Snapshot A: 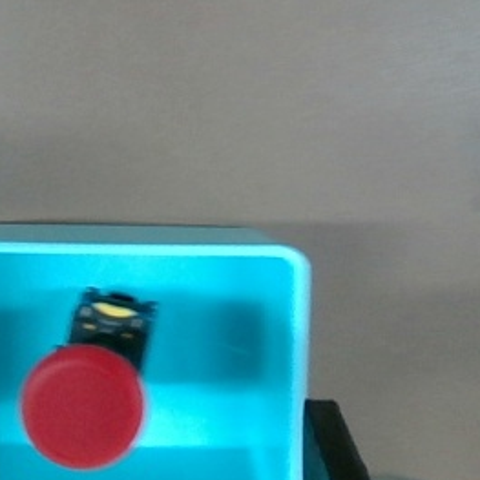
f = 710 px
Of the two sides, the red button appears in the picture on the left.
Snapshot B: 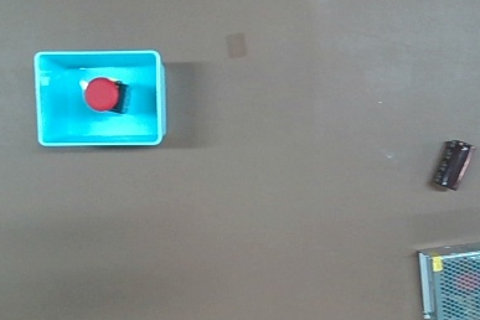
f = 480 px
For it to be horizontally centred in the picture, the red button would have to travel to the right.
